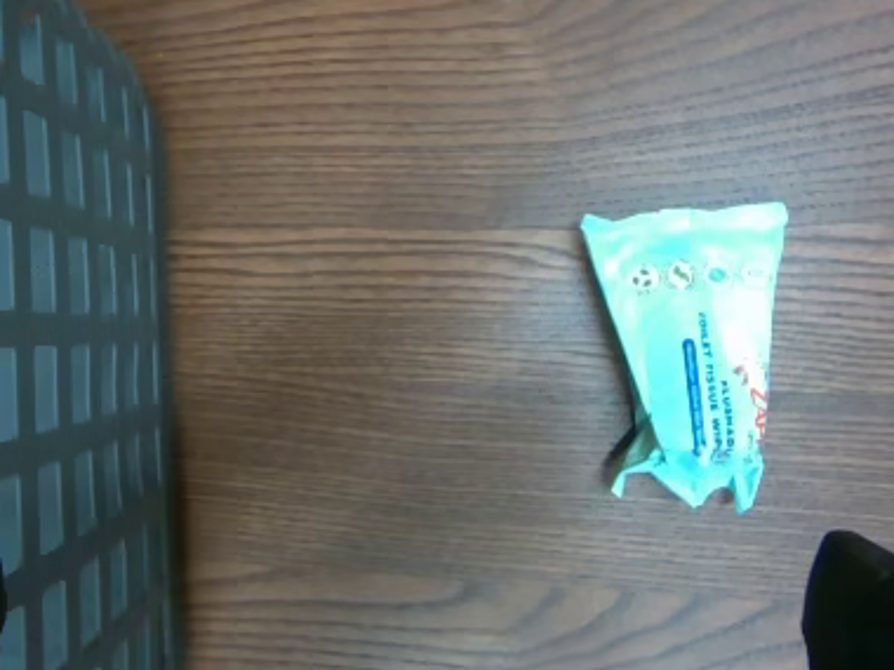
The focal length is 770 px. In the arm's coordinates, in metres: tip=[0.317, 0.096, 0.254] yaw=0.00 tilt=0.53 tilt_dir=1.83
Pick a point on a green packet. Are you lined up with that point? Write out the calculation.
Green packet: at (683, 262)
Where the gripper would land: (472, 410)
Offset right in the image: about 0.090 m
Offset up in the image: about 0.067 m
Image right, in the arm's axes = (cos(yaw), sin(yaw)) = (cos(0.00), sin(0.00)) = (1.000, 0.000)
Image up, in the arm's axes = (-sin(yaw), cos(yaw)) = (0.000, 1.000)
Move = offset right * image right + offset up * image up = 0.090 * (1.000, 0.000) + 0.067 * (0.000, 1.000) = (0.090, 0.067) m
Target = tip + move = (0.317, 0.096) + (0.090, 0.067) = (0.407, 0.163) m
Distance to move = sqrt(0.090^2 + 0.067^2) = 0.112 m
Lined up (within 0.02 m)? 0.112 >= 0.02, so no
